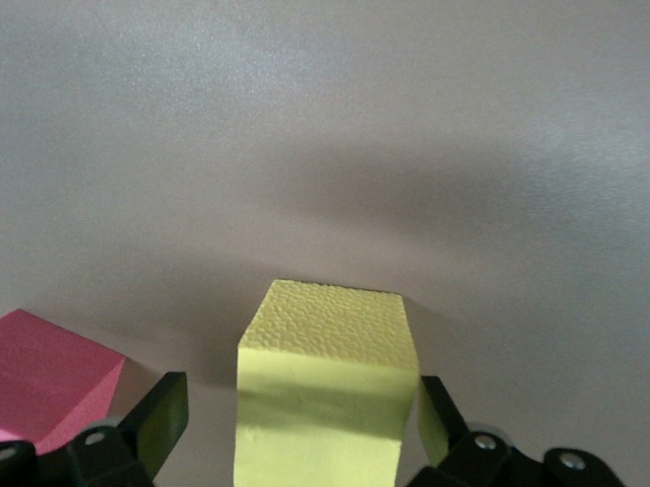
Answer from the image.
Query: Would pushing the pink block located at <59, 375> to the right, as seen from the camera, move it toward the yellow block located at <328, 359>?
Result: yes
Query: To set a sponge in the opposite half of the image from the pink block located at <59, 375>, should the robot put it in the left or right half?
Result: right
